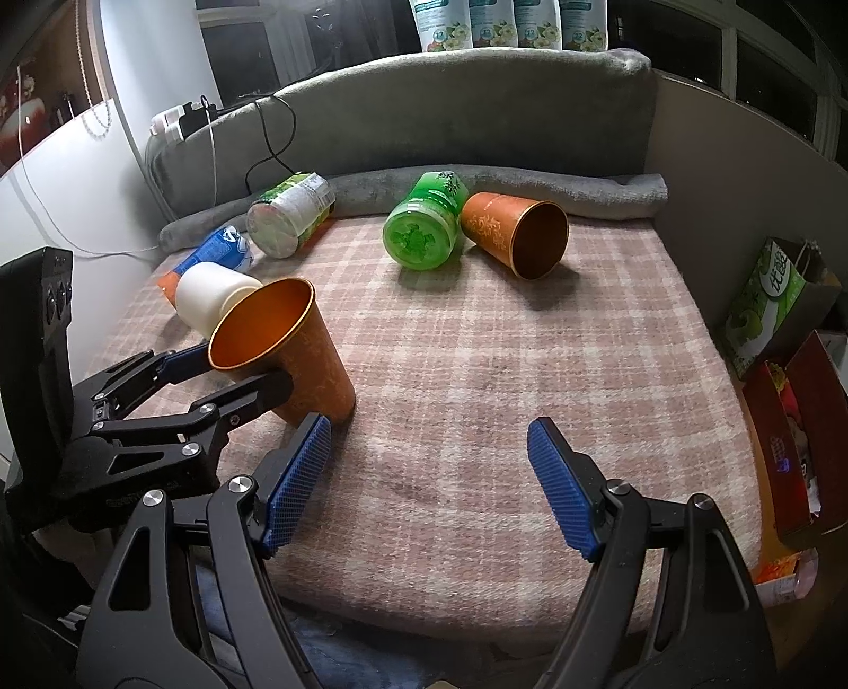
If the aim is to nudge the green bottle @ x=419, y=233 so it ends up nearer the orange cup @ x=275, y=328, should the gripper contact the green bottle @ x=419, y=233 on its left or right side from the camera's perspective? Right.
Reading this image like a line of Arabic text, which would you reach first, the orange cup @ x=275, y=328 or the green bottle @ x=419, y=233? The green bottle.
